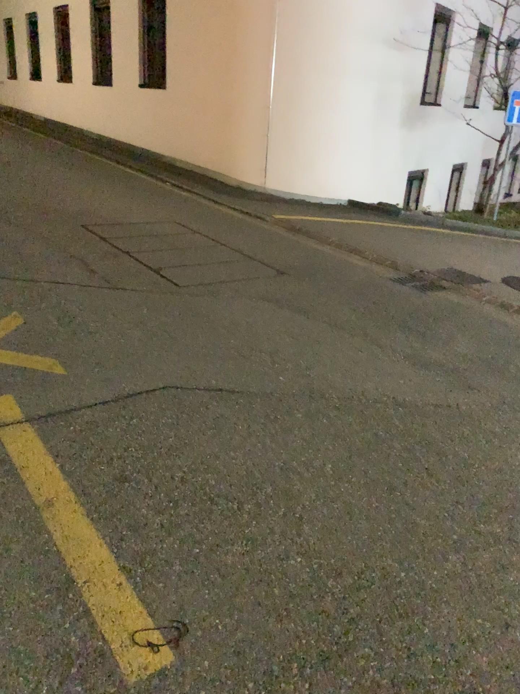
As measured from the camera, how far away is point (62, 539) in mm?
2082

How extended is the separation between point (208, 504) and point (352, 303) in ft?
9.49

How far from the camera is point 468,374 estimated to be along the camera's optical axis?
149 inches

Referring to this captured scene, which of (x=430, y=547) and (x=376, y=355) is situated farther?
(x=376, y=355)

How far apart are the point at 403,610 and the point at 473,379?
6.86ft

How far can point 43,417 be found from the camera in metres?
2.82

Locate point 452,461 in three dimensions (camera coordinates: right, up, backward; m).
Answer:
(0.95, -0.60, -2.82)

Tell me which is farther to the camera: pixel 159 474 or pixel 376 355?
pixel 376 355

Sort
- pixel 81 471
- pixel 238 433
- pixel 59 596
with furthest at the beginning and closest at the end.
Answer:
pixel 238 433 > pixel 81 471 > pixel 59 596

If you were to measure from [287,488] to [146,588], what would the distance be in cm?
78

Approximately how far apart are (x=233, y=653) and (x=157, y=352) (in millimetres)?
2136

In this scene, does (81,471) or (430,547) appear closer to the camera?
(430,547)

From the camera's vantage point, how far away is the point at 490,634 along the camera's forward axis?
74.6 inches

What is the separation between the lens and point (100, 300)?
4.30m

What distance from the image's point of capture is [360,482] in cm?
258

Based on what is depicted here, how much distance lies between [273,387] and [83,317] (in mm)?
1517

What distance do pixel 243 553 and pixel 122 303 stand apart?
8.57 ft

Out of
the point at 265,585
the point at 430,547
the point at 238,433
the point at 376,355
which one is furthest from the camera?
the point at 376,355

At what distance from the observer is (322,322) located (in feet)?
14.4

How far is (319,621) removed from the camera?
73.7 inches

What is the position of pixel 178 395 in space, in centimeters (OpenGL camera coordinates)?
(-44, -31, -313)

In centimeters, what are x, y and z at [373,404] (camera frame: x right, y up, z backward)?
(66, -37, -329)

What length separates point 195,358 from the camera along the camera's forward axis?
3590mm
